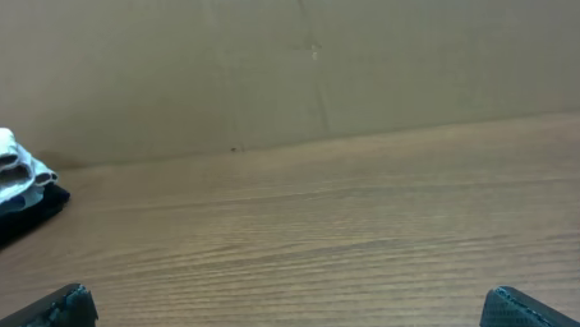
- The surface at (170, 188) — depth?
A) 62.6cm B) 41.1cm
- A
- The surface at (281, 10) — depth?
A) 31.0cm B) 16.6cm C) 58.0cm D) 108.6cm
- C
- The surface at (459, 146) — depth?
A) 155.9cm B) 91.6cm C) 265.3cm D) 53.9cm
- D
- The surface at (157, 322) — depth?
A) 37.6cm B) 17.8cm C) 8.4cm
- A
